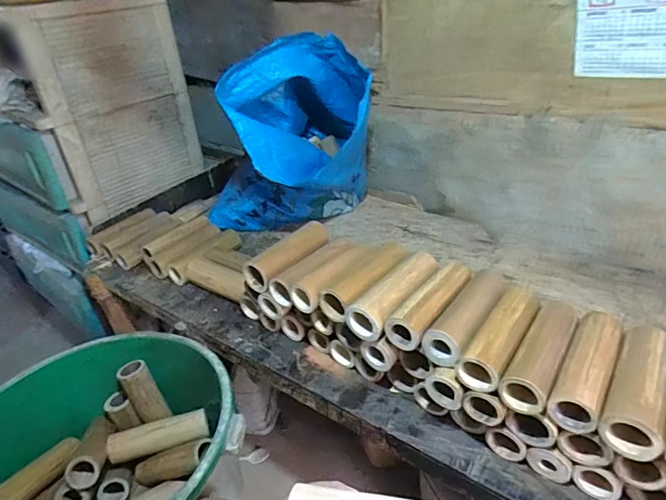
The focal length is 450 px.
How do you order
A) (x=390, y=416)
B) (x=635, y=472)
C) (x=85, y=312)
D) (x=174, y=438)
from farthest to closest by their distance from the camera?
(x=85, y=312) > (x=174, y=438) > (x=390, y=416) > (x=635, y=472)

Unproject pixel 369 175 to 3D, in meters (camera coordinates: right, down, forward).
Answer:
(0.108, -0.221, 1.333)

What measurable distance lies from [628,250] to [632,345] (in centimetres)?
53.6

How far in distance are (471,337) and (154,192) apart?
1007 millimetres

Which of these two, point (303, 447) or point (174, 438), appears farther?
point (303, 447)

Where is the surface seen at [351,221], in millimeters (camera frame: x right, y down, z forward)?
(49, -76, 1232)

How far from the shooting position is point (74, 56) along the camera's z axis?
1011 millimetres

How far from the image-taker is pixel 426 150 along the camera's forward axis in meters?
1.206

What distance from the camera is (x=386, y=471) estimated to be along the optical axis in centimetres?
115.1

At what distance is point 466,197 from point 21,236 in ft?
4.613

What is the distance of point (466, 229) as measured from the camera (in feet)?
3.783

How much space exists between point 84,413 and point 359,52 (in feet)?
3.536

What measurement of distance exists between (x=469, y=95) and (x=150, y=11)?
32.67 inches

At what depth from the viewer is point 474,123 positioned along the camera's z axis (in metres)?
1.088

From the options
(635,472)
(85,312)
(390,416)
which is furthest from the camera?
(85,312)

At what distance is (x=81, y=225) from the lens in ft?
3.823

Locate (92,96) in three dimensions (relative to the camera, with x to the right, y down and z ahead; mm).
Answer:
(-569, -362, 1071)

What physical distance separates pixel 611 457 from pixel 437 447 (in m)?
0.204

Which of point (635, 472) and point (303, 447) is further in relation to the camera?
point (303, 447)

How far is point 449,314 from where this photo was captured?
0.617 m

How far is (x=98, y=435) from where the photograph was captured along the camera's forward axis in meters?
0.900

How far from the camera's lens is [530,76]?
1.009 metres

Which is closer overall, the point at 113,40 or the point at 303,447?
the point at 113,40
